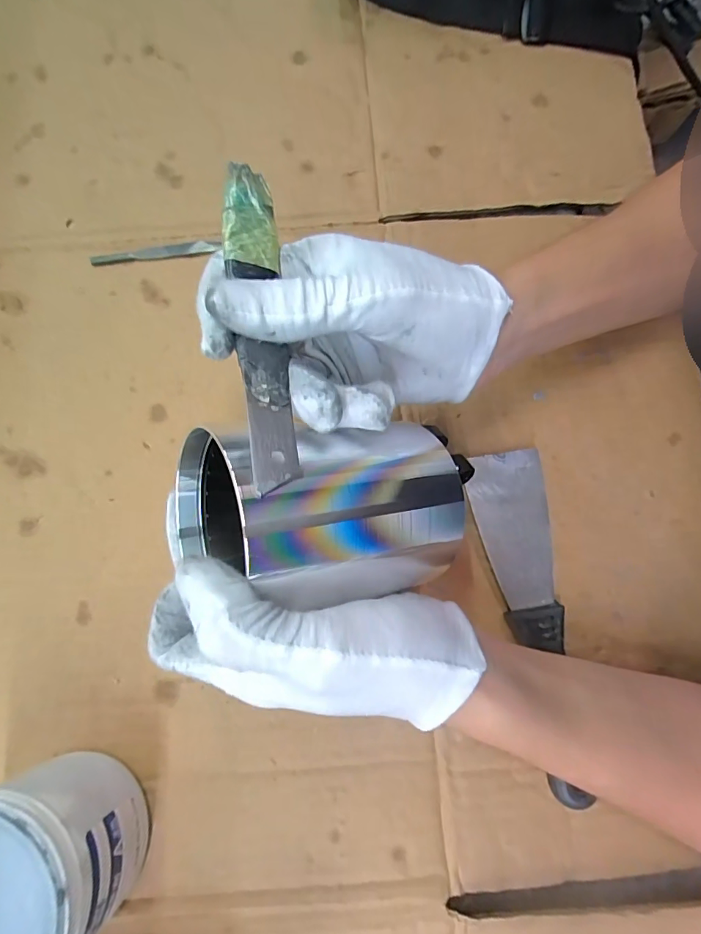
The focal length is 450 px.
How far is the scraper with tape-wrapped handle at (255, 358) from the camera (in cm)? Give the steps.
Edges: (243, 164), (274, 490)
Actual size across the line of sight ≈ 12.6 cm
Size in pixels = √((274 - 243)² + (490 - 164)²) = 327 px
Distance = focal length · actual size / size in pixels = 450 · 12.6 / 327 = 17.3 cm
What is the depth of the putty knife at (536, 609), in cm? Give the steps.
Edges: (505, 451), (561, 804)
Actual size across the line of sight ≈ 20.5 cm
Size in pixels = √((561 - 505)² + (804 - 451)²) = 357 px
Distance = focal length · actual size / size in pixels = 450 · 20.5 / 357 = 25.8 cm
